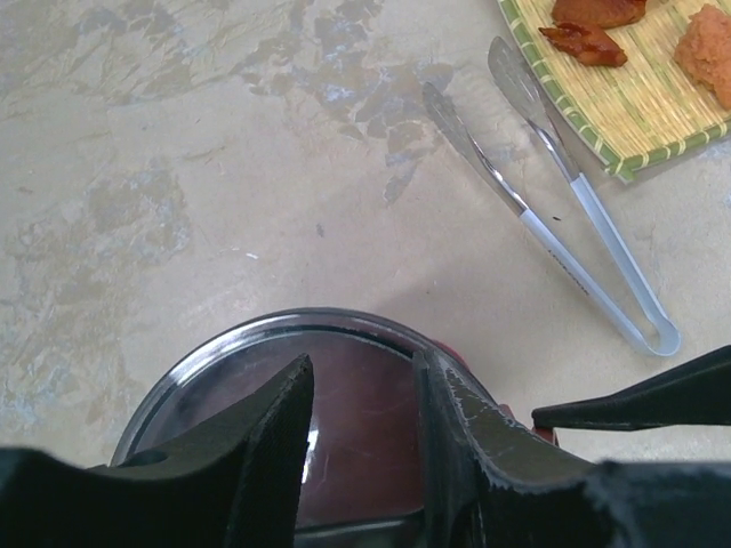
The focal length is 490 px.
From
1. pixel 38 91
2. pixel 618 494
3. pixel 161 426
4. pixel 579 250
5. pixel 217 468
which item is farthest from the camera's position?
pixel 38 91

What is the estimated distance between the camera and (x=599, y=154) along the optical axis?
31.8 centimetres

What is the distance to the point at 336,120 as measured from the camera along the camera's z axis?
1.227ft

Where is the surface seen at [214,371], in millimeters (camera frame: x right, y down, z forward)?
(-49, 32, 164)

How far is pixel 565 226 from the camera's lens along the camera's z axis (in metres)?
0.337

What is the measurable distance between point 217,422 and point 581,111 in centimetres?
33.5

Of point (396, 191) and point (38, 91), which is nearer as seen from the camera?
point (396, 191)

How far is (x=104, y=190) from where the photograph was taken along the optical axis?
390mm

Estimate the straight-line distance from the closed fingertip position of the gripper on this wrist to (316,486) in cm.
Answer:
4.5

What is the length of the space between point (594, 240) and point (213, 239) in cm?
27.5

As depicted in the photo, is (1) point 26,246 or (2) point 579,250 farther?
(1) point 26,246

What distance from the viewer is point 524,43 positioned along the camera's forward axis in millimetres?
350

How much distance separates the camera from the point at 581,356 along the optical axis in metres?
0.321

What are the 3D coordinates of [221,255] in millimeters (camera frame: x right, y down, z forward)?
(-105, -14, 368)

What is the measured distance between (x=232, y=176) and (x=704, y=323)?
351mm

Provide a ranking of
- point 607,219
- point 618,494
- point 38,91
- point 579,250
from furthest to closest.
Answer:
point 38,91 > point 579,250 > point 607,219 > point 618,494

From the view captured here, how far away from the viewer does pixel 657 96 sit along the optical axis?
1.100ft

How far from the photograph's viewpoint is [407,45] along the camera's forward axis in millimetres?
376

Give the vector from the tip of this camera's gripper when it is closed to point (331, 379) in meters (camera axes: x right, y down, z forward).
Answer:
(-0.013, 0.009, 0.013)

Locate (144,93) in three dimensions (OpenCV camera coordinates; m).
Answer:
(-0.174, -0.143, 0.400)

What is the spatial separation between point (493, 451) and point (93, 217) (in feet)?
1.290

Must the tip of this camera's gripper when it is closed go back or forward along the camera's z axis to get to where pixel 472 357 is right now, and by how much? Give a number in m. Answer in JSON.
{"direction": "forward", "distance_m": 0.183}

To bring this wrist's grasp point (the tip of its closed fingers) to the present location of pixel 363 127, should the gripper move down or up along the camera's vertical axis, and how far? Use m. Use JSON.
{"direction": "up", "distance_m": 0.136}

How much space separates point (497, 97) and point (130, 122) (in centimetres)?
28.5

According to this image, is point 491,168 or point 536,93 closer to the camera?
point 491,168

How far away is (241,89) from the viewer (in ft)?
1.277

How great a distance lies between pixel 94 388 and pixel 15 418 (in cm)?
6.2
